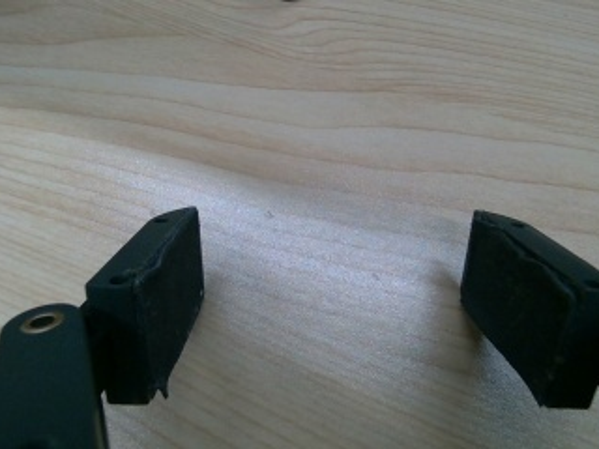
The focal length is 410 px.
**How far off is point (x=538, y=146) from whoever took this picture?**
Approximately 128 mm

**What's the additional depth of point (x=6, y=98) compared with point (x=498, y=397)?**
Approximately 44 mm

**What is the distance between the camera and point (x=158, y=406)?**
Approximately 92 mm

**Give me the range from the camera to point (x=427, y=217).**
Approximately 116 mm

